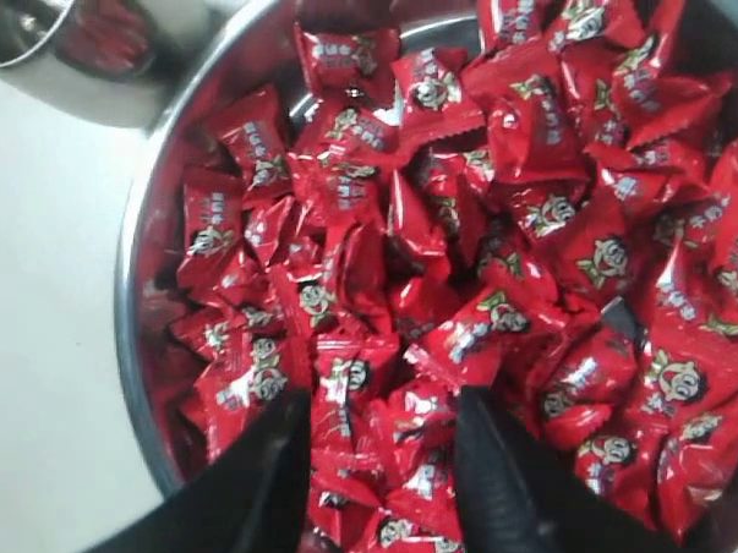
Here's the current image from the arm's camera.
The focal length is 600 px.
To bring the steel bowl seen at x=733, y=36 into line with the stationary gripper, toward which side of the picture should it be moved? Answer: Left.
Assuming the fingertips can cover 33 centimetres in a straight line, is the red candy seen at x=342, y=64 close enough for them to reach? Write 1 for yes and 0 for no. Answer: 1
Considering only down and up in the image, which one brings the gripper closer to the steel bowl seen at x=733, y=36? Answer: Up.
